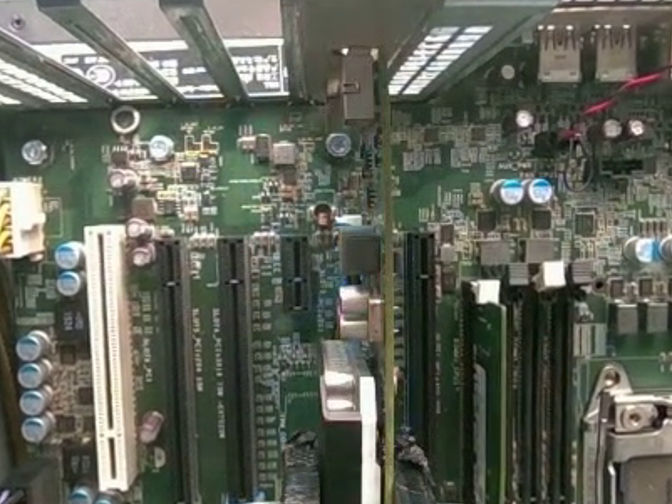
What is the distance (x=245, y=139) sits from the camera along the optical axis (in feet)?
0.714

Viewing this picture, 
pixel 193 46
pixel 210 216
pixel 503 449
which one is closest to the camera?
pixel 193 46

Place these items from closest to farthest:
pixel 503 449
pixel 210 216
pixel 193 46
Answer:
pixel 193 46 < pixel 503 449 < pixel 210 216

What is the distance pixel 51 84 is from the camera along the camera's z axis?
0.566ft

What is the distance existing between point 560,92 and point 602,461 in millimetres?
120

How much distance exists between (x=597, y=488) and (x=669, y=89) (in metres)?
0.131

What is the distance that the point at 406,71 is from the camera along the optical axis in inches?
6.73

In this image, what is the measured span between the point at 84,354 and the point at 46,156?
0.220 ft

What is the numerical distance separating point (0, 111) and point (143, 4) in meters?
0.120

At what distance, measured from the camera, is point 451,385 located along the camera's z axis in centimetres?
22.7

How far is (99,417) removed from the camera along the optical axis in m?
0.208

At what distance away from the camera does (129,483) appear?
21.3cm

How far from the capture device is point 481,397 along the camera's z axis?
20.9 cm

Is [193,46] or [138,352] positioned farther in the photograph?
[138,352]

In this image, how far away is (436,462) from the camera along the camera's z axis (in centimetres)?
22.6

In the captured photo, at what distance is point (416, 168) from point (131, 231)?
95 millimetres

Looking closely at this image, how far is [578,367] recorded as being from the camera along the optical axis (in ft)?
0.752

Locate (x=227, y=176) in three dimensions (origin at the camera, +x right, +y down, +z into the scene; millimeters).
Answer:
(-36, -25, 219)

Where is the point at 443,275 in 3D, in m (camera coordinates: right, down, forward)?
(0.036, 0.008, 0.224)

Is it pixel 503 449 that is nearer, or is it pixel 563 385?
pixel 503 449

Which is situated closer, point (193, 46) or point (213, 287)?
point (193, 46)

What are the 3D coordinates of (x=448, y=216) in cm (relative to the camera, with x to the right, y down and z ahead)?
(3.8, -1.2, 22.3)

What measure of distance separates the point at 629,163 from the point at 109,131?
16.9 cm
